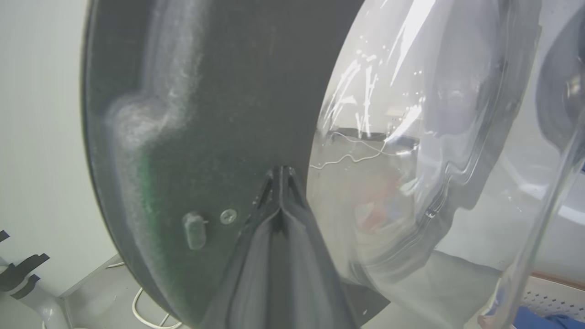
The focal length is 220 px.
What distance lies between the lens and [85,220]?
1.834ft

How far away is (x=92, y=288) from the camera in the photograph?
2.022 ft

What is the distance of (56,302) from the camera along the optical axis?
1.687 ft

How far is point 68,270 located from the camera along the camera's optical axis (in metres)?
0.547

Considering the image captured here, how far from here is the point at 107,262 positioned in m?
0.624

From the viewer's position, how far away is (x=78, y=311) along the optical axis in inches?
22.00

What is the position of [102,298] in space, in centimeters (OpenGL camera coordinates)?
(-52.6, -39.3, -59.7)

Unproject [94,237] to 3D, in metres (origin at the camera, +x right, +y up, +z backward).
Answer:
(-0.525, -0.213, -0.578)

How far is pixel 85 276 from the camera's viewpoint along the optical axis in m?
0.589

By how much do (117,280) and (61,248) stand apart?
195 millimetres

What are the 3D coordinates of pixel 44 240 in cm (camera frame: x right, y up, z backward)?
(-58.0, -19.2, -49.2)

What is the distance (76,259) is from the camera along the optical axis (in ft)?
1.823

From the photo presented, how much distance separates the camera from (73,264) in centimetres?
55.4
